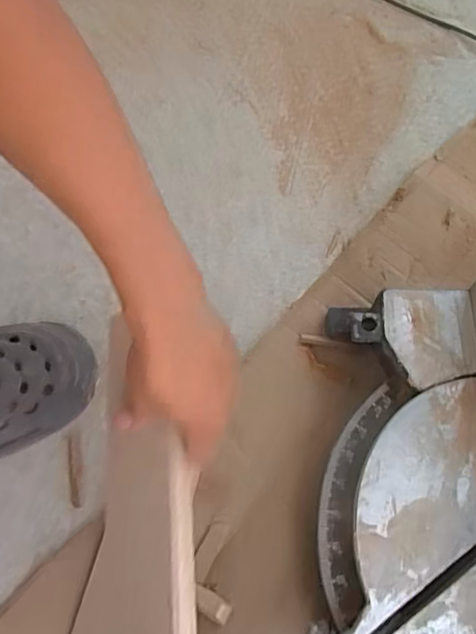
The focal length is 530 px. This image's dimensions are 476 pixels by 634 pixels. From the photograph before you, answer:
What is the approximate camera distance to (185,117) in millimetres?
749

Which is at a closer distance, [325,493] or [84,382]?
[325,493]

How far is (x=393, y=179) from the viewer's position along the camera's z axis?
66.9cm

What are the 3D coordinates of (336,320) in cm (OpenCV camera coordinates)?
(11.4, 0.2, 59.8)

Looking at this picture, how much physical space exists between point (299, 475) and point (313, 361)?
0.383 feet

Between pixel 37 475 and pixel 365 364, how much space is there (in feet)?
1.115

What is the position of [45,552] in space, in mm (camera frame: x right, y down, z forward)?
(-166, 207, 569)

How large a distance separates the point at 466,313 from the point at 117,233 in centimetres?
35.7

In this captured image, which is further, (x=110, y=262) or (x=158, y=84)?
(x=158, y=84)

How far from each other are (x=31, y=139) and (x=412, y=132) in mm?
545

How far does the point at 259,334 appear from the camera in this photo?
621 mm

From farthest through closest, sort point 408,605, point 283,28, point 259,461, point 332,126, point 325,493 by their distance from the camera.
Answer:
point 283,28 > point 332,126 > point 259,461 > point 325,493 > point 408,605

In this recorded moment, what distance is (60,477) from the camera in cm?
58.5

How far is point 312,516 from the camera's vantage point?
544mm

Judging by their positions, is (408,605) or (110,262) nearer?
(110,262)

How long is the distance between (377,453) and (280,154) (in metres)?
0.414

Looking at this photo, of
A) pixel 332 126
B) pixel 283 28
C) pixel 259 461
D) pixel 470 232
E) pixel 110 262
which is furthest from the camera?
pixel 283 28

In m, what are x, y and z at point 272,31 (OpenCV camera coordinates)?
(0.054, -0.447, 0.784)

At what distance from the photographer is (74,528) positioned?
57.0 cm

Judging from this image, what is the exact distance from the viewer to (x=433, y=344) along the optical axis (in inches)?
20.17

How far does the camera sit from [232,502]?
55.9 cm

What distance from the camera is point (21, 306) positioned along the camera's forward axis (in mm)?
652

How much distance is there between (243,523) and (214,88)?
56.3cm
